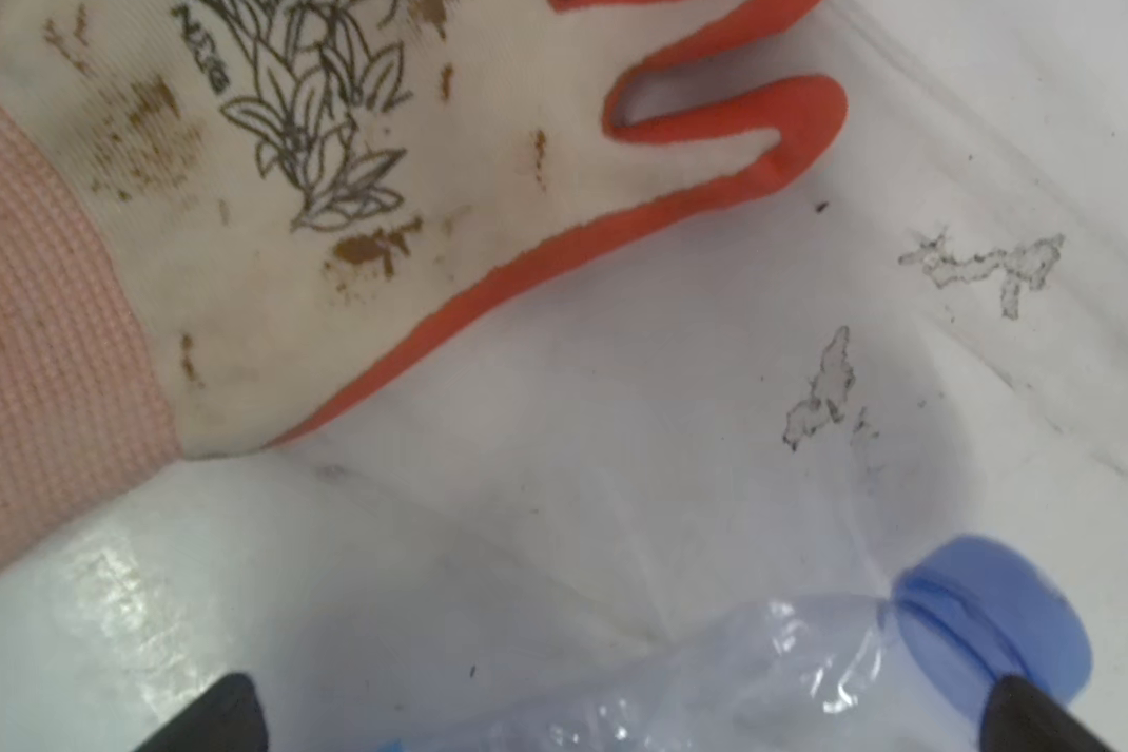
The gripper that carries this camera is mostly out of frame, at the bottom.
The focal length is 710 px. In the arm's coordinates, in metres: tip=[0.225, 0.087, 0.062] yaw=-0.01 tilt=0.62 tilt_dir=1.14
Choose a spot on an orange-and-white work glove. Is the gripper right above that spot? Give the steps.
Orange-and-white work glove: at (242, 132)
Where the gripper would land: (553, 611)
Gap right in the image ~ -0.055 m
Gap up in the image ~ 0.079 m
Image right, in the arm's axes = (cos(yaw), sin(yaw)) = (cos(-0.01), sin(-0.01)) = (1.000, -0.010)
Image up, in the arm's axes = (-sin(yaw), cos(yaw)) = (0.010, 1.000)
Move = gap right * image right + gap up * image up = -0.055 * (1.000, -0.010) + 0.079 * (0.010, 1.000) = (-0.054, 0.080) m
Target = tip + move = (0.225, 0.087) + (-0.054, 0.080) = (0.171, 0.167) m
Distance to move = sqrt((-0.054)**2 + 0.080**2) = 0.097 m
Lined up (within 0.02 m)? 0.097 >= 0.02, so no
